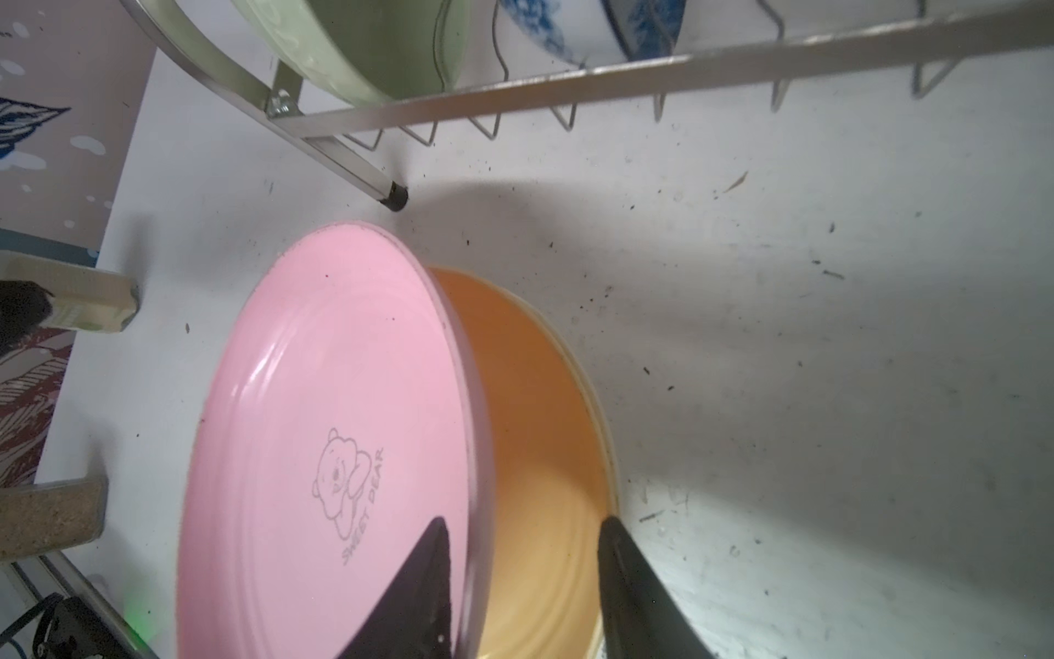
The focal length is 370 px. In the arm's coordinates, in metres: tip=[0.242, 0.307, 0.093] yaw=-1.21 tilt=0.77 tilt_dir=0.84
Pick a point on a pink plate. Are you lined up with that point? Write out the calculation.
Pink plate: pixel (342, 447)
Spot straight below the gripper: (521, 536)
Error right in the image ≈ -0.100 m
Error up in the image ≈ 0.014 m
Image right, in the arm's axes = (cos(yaw), sin(yaw)) = (cos(-1.21), sin(-1.21)) = (0.353, -0.936)
Image up, in the arm's axes = (-sin(yaw), cos(yaw)) = (0.936, 0.353)
Move = error right * image right + error up * image up = -0.100 * (0.353, -0.936) + 0.014 * (0.936, 0.353) = (-0.022, 0.099) m
Goal = tip + move = (0.242, 0.307) + (-0.022, 0.099) = (0.220, 0.406) m
Distance to move = sqrt((-0.022)^2 + 0.099^2) = 0.101 m
Lined up (within 0.02 m)? 0.101 >= 0.02, so no
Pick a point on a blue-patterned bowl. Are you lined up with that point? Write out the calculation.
Blue-patterned bowl: pixel (594, 33)
Spot straight below the gripper: (521, 536)
Error right in the image ≈ 0.028 m
Error up in the image ≈ 0.121 m
Image right, in the arm's axes = (cos(yaw), sin(yaw)) = (cos(-1.21), sin(-1.21)) = (0.353, -0.936)
Image up, in the arm's axes = (-sin(yaw), cos(yaw)) = (0.936, 0.353)
Move = error right * image right + error up * image up = 0.028 * (0.353, -0.936) + 0.121 * (0.936, 0.353) = (0.123, 0.017) m
Goal = tip + move = (0.242, 0.307) + (0.123, 0.017) = (0.365, 0.324) m
Distance to move = sqrt(0.123^2 + 0.017^2) = 0.124 m
Lined up (within 0.02 m)? 0.124 >= 0.02, so no
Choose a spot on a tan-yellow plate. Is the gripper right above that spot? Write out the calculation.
Tan-yellow plate: pixel (565, 605)
Spot straight below the gripper: (521, 536)
Error right in the image ≈ -0.008 m, ignoring height (the point only appears right of the landing spot because of the viewpoint)
Error up in the image ≈ -0.040 m
Image right, in the arm's axes = (cos(yaw), sin(yaw)) = (cos(-1.21), sin(-1.21)) = (0.353, -0.936)
Image up, in the arm's axes = (-sin(yaw), cos(yaw)) = (0.936, 0.353)
Move = error right * image right + error up * image up = -0.008 * (0.353, -0.936) + (-0.040) * (0.936, 0.353) = (-0.040, -0.007) m
Goal = tip + move = (0.242, 0.307) + (-0.040, -0.007) = (0.202, 0.300) m
Distance to move = sqrt((-0.040)^2 + (-0.007)^2) = 0.041 m
Lined up (within 0.02 m)? 0.041 >= 0.02, so no
